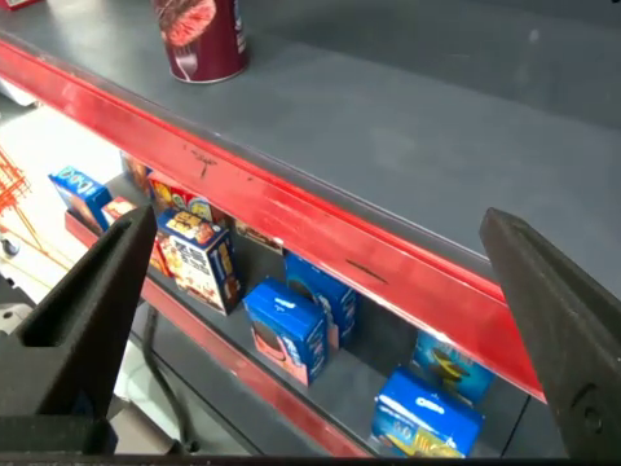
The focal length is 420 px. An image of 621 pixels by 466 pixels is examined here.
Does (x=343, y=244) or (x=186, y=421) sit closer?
(x=343, y=244)

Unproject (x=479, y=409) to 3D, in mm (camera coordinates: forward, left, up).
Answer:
(557, -219, -231)

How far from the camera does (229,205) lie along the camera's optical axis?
0.970ft

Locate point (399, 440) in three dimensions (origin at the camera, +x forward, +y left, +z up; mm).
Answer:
(494, -103, -243)

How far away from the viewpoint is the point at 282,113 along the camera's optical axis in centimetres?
31.0

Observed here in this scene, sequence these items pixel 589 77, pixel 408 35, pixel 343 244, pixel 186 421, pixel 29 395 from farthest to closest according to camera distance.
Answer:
pixel 186 421 → pixel 408 35 → pixel 589 77 → pixel 343 244 → pixel 29 395

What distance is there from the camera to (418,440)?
46.4 centimetres

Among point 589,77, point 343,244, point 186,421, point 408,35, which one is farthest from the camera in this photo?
point 186,421

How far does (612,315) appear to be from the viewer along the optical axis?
0.085 metres

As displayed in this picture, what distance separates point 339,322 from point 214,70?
1.144 ft

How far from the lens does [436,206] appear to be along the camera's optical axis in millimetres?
236

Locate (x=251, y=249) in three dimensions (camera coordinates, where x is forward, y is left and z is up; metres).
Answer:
(0.709, 0.101, -0.028)

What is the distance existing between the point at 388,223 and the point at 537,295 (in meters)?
0.139

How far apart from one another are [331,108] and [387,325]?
415mm

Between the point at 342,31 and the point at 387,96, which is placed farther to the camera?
the point at 342,31

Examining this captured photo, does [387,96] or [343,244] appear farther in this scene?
[387,96]

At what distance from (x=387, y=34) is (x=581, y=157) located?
8.31 inches

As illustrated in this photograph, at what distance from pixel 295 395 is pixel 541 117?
468 millimetres

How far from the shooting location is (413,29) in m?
0.392

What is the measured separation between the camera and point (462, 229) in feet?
0.734

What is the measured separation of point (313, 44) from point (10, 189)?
112.4cm

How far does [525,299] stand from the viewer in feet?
0.332

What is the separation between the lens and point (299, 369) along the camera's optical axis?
565 millimetres
